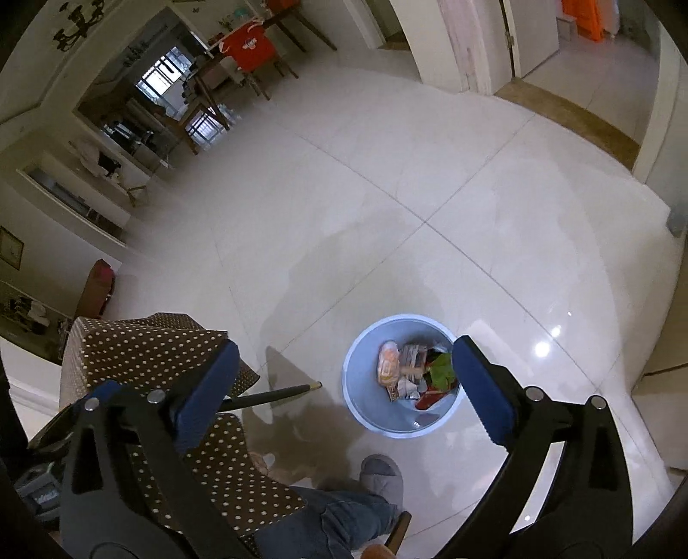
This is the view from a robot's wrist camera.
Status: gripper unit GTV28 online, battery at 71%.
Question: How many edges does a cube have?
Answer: Twelve edges

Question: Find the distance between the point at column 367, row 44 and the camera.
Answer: 1.89m

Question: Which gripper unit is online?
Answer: The gripper unit online is GTV28.

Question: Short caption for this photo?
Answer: Looking down at a bin indoors

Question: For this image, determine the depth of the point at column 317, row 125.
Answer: 1.59m

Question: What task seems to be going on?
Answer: Putting rubbish in a bin

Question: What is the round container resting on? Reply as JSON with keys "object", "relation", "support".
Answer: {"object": "round container", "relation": "on", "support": "tiled floor"}

